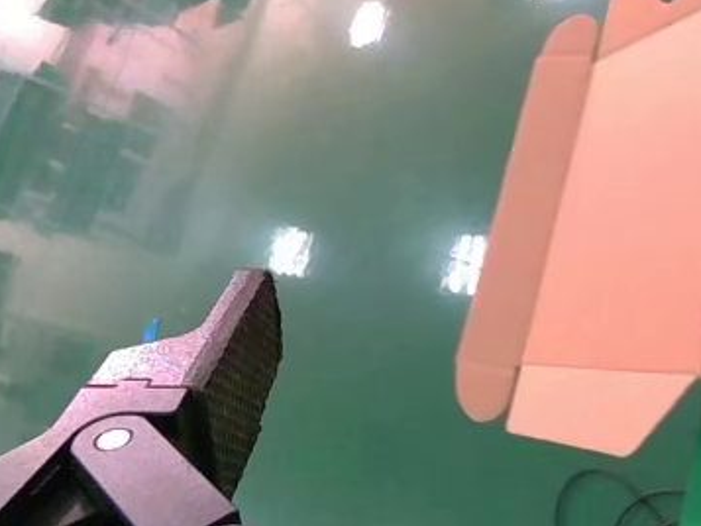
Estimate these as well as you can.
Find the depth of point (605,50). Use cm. Looks like 58.7 cm.
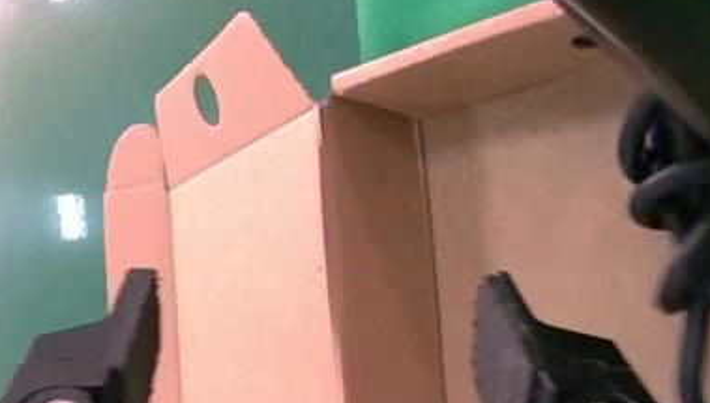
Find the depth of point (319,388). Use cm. Looks like 31.5 cm.
